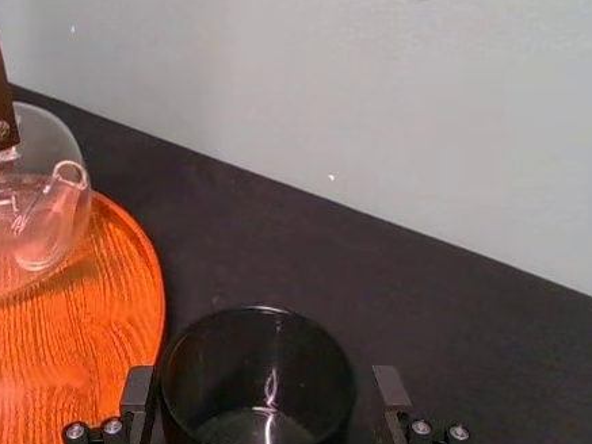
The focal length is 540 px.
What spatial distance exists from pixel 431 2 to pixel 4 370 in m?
0.297

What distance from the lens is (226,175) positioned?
42.0cm

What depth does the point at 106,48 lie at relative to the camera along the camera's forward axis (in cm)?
47.3

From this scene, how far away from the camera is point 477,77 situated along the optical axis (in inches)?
12.38

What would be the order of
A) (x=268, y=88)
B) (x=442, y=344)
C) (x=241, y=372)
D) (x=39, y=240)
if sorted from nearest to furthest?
(x=241, y=372), (x=39, y=240), (x=442, y=344), (x=268, y=88)

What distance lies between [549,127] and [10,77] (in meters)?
0.558

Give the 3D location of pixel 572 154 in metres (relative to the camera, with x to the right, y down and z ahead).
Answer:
(0.150, -0.037, 0.305)

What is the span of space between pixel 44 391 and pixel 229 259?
133 millimetres

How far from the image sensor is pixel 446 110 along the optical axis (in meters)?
0.331

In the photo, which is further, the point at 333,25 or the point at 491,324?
the point at 333,25

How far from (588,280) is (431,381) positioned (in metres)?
0.136

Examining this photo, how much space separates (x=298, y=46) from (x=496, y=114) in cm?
13.6

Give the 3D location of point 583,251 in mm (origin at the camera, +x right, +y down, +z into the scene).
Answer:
(165, 17, 322)

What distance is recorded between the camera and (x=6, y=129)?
0.236 metres

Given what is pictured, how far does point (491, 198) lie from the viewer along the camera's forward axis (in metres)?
0.339

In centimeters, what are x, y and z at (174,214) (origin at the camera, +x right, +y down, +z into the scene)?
(-8.5, -0.5, 36.5)

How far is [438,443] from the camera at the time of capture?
0.153 metres

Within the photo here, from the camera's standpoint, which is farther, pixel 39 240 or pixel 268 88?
pixel 268 88

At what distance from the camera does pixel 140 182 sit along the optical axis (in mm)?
404

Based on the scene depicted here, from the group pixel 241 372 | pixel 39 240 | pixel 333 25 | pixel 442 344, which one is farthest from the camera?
pixel 333 25

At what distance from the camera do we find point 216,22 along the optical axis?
15.56 inches

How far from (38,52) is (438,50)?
1.378ft

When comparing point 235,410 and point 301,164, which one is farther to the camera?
point 301,164
